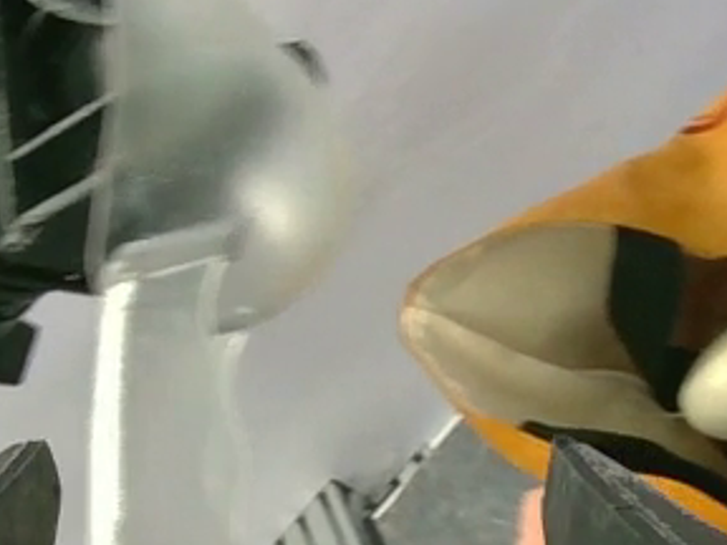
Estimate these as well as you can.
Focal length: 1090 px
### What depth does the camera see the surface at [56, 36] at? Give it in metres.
0.288 m

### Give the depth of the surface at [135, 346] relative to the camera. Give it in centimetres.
17.0 cm

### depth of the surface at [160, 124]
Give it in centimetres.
19.6 cm

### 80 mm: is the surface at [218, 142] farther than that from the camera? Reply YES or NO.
YES

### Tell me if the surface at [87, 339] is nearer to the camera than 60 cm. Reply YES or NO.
NO

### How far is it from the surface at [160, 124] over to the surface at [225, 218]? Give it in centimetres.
2.1 cm

